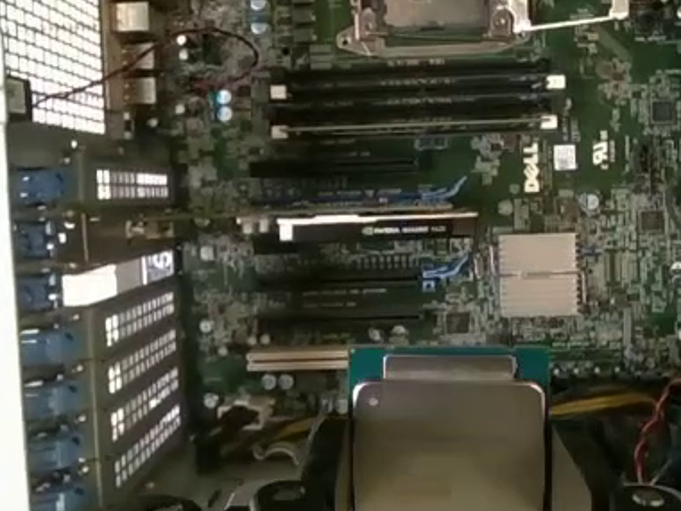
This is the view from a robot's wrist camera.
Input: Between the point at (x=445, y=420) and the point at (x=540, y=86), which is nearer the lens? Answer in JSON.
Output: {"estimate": "point at (x=445, y=420)"}
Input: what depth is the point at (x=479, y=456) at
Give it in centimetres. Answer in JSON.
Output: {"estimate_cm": 15.8}
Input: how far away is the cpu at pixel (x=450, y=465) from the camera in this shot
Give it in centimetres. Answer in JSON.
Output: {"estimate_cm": 15.9}
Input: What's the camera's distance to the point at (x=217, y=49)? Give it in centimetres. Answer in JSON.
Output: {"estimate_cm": 38.1}
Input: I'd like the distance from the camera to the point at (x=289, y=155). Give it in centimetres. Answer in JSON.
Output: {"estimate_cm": 38.2}
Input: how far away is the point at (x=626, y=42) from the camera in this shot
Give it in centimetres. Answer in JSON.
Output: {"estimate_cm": 36.3}
